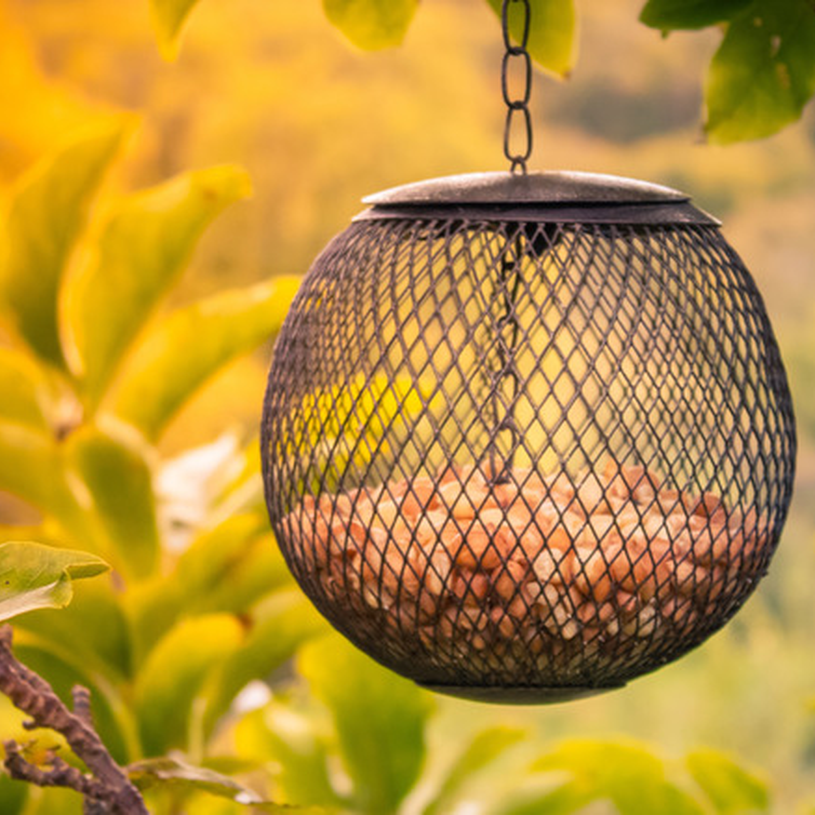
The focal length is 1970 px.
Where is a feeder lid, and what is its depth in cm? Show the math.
Position in the image: (536, 198)
Endpoints: (365, 198), (719, 224)
Span in the image = sqrt((719 - 365)**2 + (224 - 198)**2) = 355 px
Actual span ~ 10.8 cm
Distance from the camera = focal length * actual span / span in the image = 1970 * 10.8 / 355 = 59.9 cm
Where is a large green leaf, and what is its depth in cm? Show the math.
Position in the image: (136, 268)
Endpoints: (73, 367), (213, 168)
Span in the image = sqrt((213 - 73)**2 + (367 - 168)**2) = 243 px
Actual span ~ 11.0 cm
Distance from the camera = focal length * actual span / span in the image = 1970 * 11.0 / 243 = 89.2 cm
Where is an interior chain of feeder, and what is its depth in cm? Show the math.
Position in the image: (505, 356)
Endpoints: (499, 482), (512, 229)
Span in the image = sqrt((512 - 499)**2 + (482 - 229)**2) = 253 px
Actual span ~ 8.2 cm
Distance from the camera = focal length * actual span / span in the image = 1970 * 8.2 / 253 = 63.8 cm
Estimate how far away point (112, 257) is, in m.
0.892
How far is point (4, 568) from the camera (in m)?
0.544
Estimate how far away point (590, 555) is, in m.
0.595
